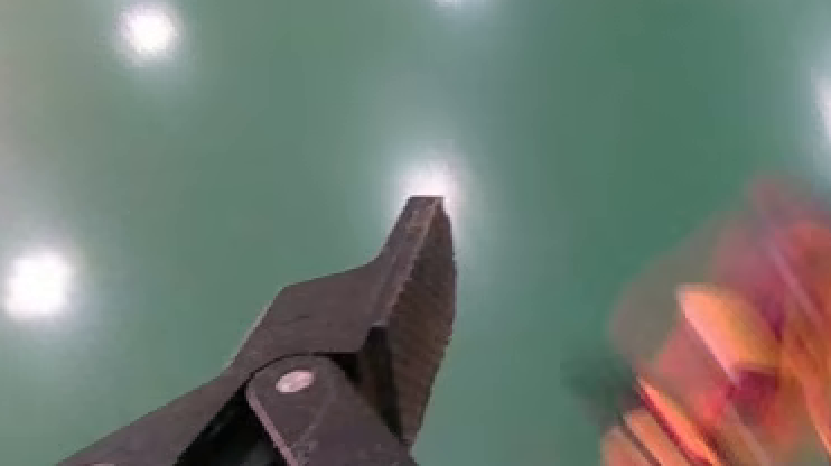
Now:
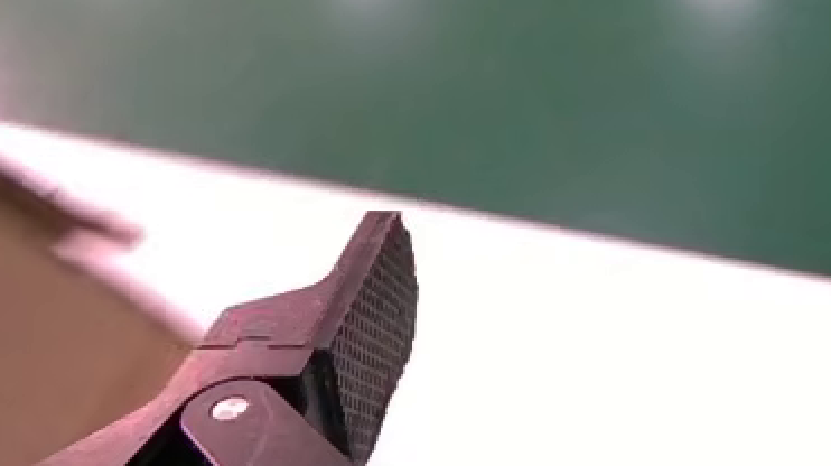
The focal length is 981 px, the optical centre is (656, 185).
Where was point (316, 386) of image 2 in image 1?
on the gripper
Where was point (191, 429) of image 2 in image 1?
on the gripper
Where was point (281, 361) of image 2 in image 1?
on the gripper
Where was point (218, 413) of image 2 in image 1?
on the gripper
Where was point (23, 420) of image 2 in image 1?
out of view
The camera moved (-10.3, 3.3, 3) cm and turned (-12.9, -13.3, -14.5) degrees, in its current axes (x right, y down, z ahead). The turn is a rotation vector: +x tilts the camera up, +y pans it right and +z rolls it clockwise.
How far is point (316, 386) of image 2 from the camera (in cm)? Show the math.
Match in image 1: it moves with the camera, so can't triangulate
Depth by eye: about 11.1 cm
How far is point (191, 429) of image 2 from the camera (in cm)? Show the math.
Match in image 1: it moves with the camera, so can't triangulate
Depth by eye: about 9.5 cm
